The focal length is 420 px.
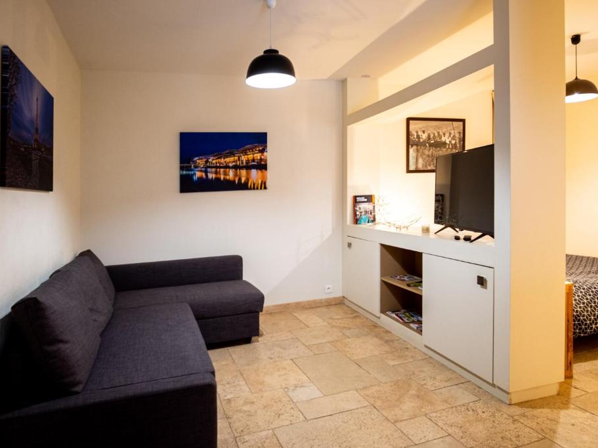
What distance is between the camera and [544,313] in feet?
8.43

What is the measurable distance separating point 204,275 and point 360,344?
166 centimetres

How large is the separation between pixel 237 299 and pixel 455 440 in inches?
79.7

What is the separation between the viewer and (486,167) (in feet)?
9.26

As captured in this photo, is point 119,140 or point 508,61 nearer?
point 508,61

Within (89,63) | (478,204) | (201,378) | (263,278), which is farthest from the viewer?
(263,278)

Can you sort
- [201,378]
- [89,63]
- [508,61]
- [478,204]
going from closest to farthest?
1. [201,378]
2. [508,61]
3. [478,204]
4. [89,63]

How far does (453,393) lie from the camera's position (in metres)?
2.68

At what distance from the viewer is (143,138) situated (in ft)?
13.7

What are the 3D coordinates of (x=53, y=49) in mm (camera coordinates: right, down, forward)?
(-1716, -1220, 2907)

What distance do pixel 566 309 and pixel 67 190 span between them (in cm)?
382

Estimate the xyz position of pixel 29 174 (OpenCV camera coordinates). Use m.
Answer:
(-1.43, -0.26, 2.20)

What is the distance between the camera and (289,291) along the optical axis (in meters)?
4.71

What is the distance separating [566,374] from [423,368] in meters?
0.95

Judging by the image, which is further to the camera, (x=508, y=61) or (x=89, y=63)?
(x=89, y=63)

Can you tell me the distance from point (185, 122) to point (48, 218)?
1.94 m

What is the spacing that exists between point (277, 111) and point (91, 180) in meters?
2.04

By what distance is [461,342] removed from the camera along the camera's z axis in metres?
2.89

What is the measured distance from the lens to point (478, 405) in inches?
99.3

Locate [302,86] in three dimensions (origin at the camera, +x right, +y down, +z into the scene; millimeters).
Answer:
(45, -1536, 4653)

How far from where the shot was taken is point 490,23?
3204 millimetres

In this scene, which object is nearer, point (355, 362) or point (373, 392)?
point (373, 392)

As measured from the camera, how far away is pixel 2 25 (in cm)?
189
